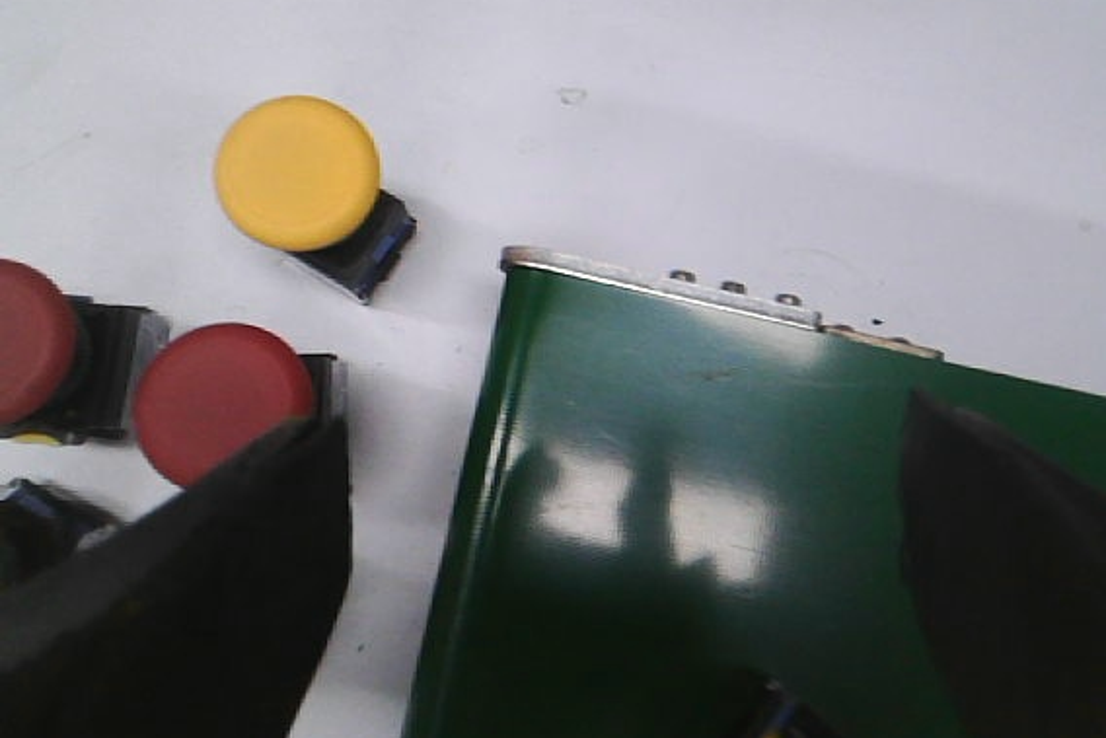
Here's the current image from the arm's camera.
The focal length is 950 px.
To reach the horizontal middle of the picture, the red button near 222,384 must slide right.
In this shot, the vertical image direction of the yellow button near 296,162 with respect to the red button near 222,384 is up.
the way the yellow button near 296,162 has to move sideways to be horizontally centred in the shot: right.
